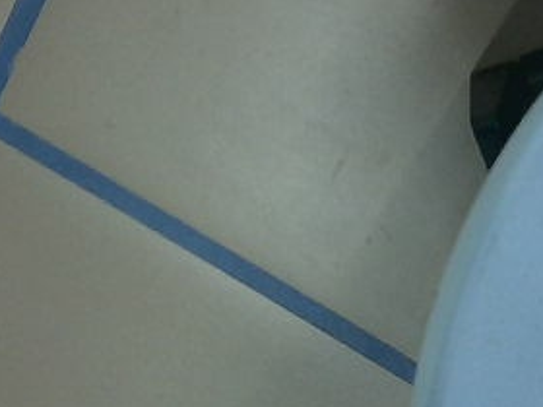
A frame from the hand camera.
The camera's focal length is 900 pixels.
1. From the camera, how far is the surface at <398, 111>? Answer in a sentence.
The surface at <398, 111> sits about 32.4 centimeters away.
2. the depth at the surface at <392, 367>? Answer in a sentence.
It's about 35.8 centimeters away.
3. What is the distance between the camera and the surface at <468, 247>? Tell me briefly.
Looks like 16.1 centimeters.
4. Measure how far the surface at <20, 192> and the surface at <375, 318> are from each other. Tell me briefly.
About 14.9 centimeters apart.
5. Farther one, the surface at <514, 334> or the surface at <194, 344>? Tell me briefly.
The surface at <194, 344>.
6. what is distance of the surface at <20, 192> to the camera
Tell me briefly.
Looks like 36.6 centimeters.
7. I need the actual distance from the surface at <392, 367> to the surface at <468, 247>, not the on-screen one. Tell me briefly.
Best guess: 20.5 centimeters.
